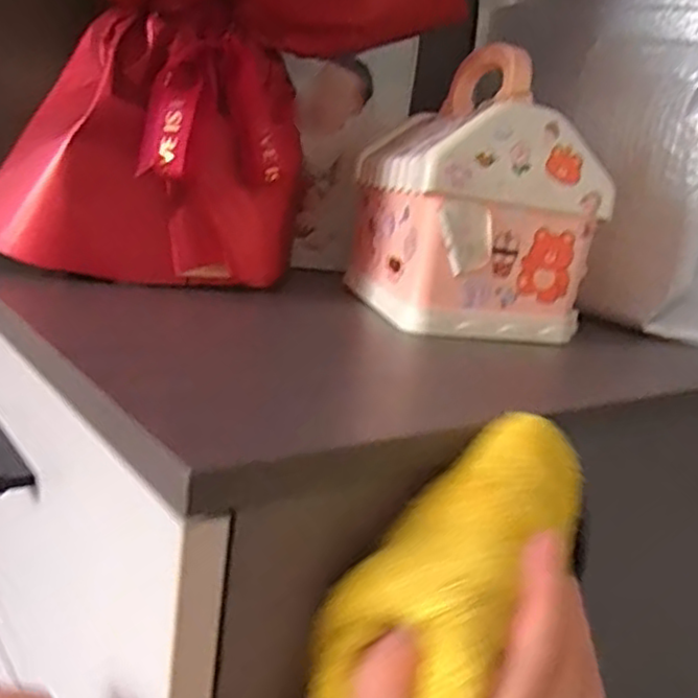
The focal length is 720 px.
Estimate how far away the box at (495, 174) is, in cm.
55.5
